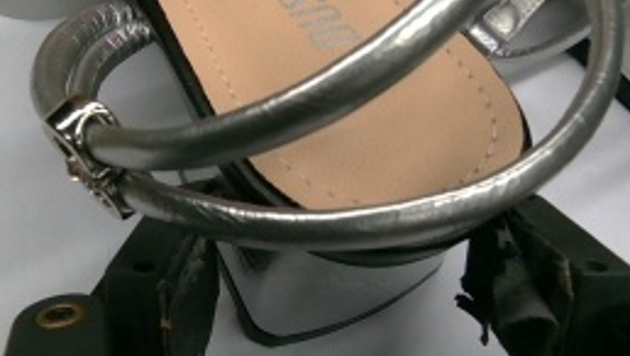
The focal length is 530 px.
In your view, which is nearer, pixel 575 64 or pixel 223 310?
pixel 223 310

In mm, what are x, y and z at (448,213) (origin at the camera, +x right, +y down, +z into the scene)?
(15, 4, 61)

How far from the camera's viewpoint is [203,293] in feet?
0.268

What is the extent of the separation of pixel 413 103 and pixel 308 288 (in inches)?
1.32

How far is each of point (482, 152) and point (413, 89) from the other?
15 millimetres

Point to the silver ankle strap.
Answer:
(345, 108)

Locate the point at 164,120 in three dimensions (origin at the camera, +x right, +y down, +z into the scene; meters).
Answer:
(-0.040, -0.015, 0.142)

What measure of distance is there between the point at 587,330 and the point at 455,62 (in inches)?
1.86

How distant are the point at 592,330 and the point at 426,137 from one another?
0.112 feet

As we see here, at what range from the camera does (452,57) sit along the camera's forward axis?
9.2 centimetres

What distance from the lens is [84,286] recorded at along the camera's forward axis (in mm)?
114

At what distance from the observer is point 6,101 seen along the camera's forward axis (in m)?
0.138

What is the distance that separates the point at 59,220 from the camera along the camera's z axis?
12.2cm

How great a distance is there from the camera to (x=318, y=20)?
0.093 m

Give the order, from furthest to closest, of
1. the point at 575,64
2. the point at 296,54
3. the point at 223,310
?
the point at 575,64
the point at 223,310
the point at 296,54

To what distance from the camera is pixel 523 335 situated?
0.075m

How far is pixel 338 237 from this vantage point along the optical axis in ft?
0.197

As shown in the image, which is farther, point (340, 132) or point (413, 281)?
point (413, 281)
